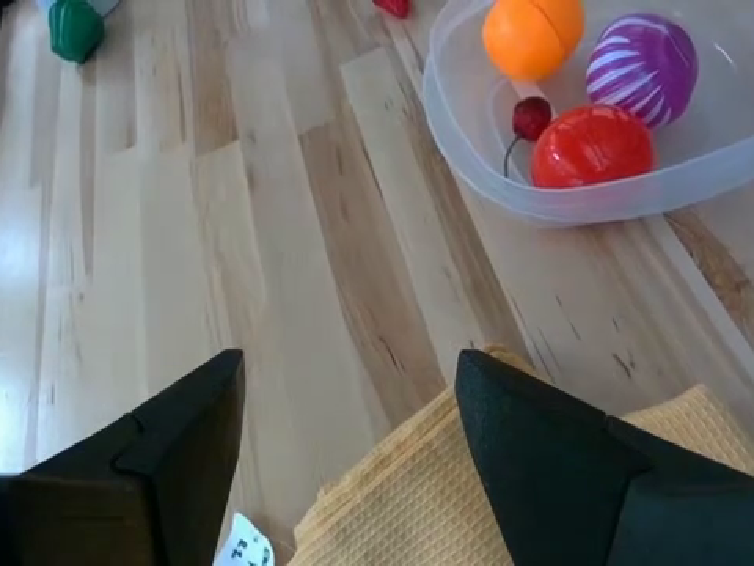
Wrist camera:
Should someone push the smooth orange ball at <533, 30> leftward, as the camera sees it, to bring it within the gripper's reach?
Yes
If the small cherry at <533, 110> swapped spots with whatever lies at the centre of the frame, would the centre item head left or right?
Right
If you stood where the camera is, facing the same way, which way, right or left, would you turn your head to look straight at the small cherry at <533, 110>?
Right
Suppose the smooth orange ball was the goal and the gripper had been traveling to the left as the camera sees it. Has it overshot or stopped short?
Overshot
